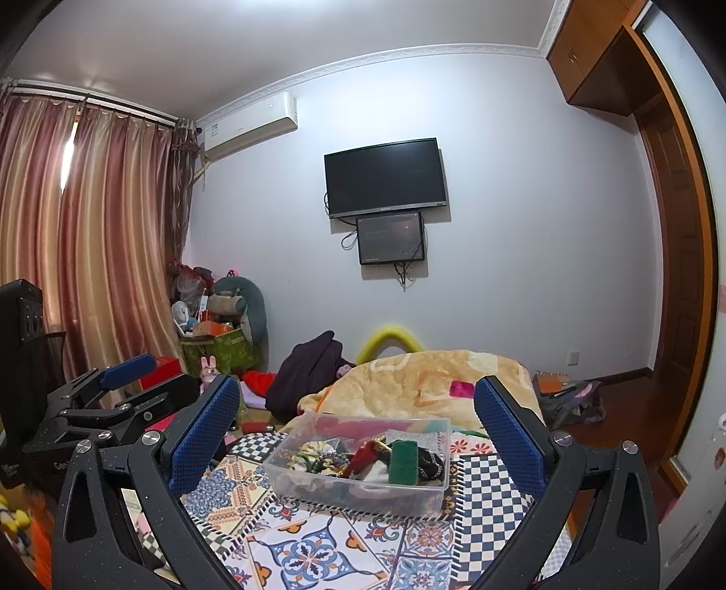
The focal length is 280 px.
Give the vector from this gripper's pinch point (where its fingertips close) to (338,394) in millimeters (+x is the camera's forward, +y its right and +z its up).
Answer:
(821, -60, -290)

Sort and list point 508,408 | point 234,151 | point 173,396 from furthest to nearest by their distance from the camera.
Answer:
point 234,151 → point 173,396 → point 508,408

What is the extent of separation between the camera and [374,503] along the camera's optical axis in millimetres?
303

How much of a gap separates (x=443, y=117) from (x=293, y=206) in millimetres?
1189

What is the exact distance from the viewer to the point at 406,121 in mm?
1532

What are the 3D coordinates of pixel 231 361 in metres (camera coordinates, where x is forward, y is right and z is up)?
(1.678, -0.806, -0.393)

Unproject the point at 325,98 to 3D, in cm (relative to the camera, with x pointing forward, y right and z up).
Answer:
(164.5, -21.3, 146.7)

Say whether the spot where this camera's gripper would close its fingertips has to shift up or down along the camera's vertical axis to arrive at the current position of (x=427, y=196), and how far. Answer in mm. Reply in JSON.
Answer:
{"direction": "up", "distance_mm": 648}

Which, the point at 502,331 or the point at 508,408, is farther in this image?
the point at 502,331

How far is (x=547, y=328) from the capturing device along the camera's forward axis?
148.8 cm

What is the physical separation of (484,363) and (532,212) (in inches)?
43.68

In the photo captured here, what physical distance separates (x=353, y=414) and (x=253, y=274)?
1489 mm

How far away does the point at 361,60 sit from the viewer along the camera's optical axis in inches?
59.53

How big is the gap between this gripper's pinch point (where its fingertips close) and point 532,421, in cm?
8.0

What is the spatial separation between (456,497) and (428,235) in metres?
1.508

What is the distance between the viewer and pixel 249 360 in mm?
1839

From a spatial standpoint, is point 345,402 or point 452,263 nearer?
point 345,402

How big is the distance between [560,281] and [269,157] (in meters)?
2.190

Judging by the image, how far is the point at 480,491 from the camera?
0.311 metres

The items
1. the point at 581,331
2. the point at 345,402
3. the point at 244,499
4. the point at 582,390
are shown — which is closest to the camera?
the point at 244,499

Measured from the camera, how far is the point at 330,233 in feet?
5.889

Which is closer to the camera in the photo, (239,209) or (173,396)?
(173,396)

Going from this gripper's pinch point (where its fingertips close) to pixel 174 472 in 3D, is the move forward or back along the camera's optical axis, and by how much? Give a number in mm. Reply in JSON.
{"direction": "back", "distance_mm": 69}

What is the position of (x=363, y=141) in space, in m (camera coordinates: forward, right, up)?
(1.634, 0.054, 1.045)

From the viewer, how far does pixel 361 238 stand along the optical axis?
1668 mm

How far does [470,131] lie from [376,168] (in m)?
0.670

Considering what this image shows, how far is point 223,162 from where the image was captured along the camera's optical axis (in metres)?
1.957
